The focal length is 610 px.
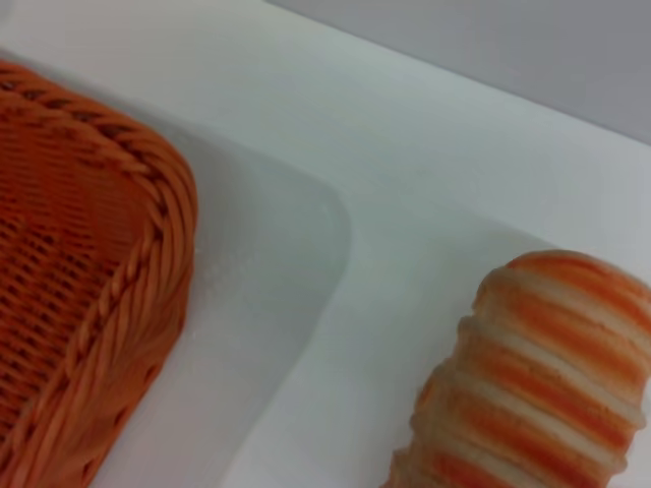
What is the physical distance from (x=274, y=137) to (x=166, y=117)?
5.8 cm

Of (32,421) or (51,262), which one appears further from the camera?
(51,262)

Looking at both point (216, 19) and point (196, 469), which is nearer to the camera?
point (196, 469)

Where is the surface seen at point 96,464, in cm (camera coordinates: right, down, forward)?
(-8.7, 8.1, 23.0)

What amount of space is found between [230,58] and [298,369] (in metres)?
0.162

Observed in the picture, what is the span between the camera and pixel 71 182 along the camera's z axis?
0.232 m

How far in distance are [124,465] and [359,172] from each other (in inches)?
6.03

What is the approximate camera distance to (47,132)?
0.211 m

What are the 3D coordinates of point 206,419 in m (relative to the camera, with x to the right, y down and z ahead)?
(-0.049, 0.068, 0.243)

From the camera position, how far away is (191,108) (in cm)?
30.2

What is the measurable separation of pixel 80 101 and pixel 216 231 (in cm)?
8.8

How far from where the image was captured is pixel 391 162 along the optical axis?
271mm

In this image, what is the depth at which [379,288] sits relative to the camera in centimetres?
25.0

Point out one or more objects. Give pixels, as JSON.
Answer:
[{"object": "ridged orange-and-cream loaf", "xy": [539, 376]}]

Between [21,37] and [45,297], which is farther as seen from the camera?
[21,37]

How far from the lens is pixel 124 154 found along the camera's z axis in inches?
7.42

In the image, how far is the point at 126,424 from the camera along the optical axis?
0.249 metres

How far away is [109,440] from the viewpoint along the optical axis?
0.234 meters
